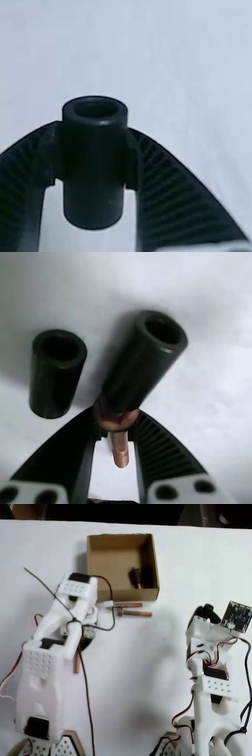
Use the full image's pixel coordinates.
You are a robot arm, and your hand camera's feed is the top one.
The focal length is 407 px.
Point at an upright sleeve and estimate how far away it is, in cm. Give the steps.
Position in the image: (95, 164)
Endpoints: (96, 96), (96, 229)
Apparent size = 229 - 96 = 133 px
True size ~ 4.2 cm
Depth = focal length * true size / apparent size = 407 * 4.2 / 133 = 12.9 cm
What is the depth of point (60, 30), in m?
0.272
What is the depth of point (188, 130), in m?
0.210
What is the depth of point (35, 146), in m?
0.118
